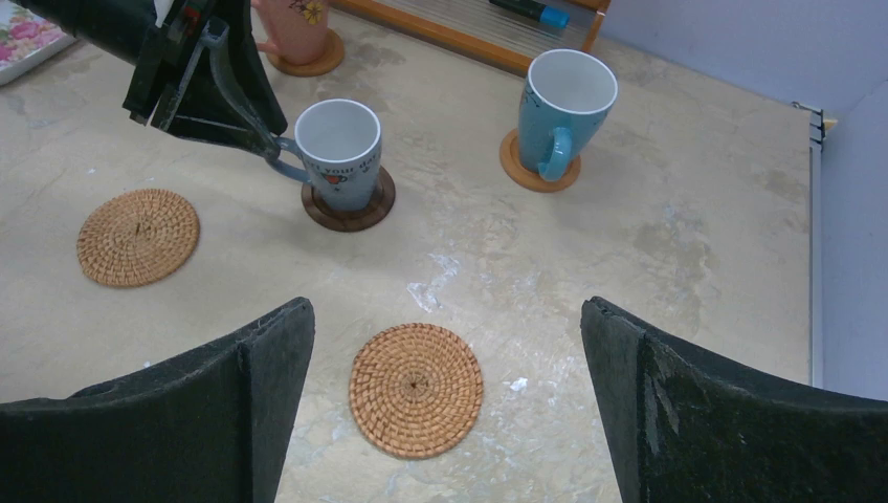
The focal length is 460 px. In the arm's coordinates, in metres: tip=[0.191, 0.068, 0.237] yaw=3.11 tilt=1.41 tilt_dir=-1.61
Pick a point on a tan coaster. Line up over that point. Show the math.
Tan coaster: at (415, 387)
Spot straight below the gripper: (424, 426)
Offset right in the picture ≈ -0.009 m
Offset up in the picture ≈ 0.029 m
Picture right, in the arm's axes = (cos(yaw), sin(yaw)) = (cos(3.11), sin(3.11)) = (-1.000, 0.032)
Picture up, in the arm's axes = (-sin(yaw), cos(yaw)) = (-0.032, -1.000)
Move = offset right · picture right + offset up · picture up = -0.009 · (-1.000, 0.032) + 0.029 · (-0.032, -1.000) = (0.008, -0.029) m
Goal = tip + move = (0.191, 0.068) + (0.008, -0.029) = (0.199, 0.039) m
Distance to move = √(0.008² + (-0.029)²) = 0.030 m
Lined up to begin with (within 0.02 m)? 0.030 ≥ 0.02, so no
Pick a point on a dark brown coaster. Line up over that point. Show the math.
Dark brown coaster: at (340, 220)
Spot straight below the gripper: (424, 426)
Offset right in the picture ≈ -0.085 m
Offset up in the picture ≈ 0.180 m
Picture right, in the arm's axes = (cos(yaw), sin(yaw)) = (cos(3.11), sin(3.11)) = (-1.000, 0.032)
Picture up, in the arm's axes = (-sin(yaw), cos(yaw)) = (-0.032, -1.000)
Move = offset right · picture right + offset up · picture up = -0.085 · (-1.000, 0.032) + 0.180 · (-0.032, -1.000) = (0.079, -0.183) m
Goal = tip + move = (0.191, 0.068) + (0.079, -0.183) = (0.270, -0.115) m
Distance to move = √(0.079² + (-0.183)²) = 0.199 m
Lined up to begin with (within 0.02 m)? 0.199 ≥ 0.02, so no
